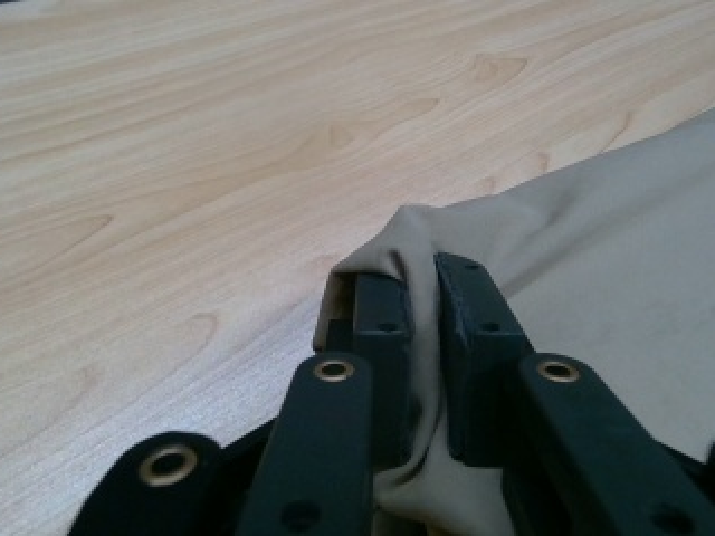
1. Find the distance between point (x=412, y=27) and the camera. [millimetres] A rough figure will do.
285 mm from the camera.
2. Quick one: point (x=161, y=313) or point (x=264, y=74), which is farther out from the camera?
Point (x=264, y=74) is further.
3. Answer this for the image: point (x=515, y=144) closer to the camera than point (x=376, y=36)?
Yep
4. From this vantage point, how far off is point (x=307, y=262)? [millimetres] A rough figure will do.
Estimated at 191 mm.
5. camera to point (x=175, y=371) distance pls
[millimetres] A rough figure will do.
Point (x=175, y=371) sits about 164 mm away.
6. Give me the direct distance from point (x=264, y=74) to point (x=175, y=371). [millimetres] A rough figure will do.
~163 mm
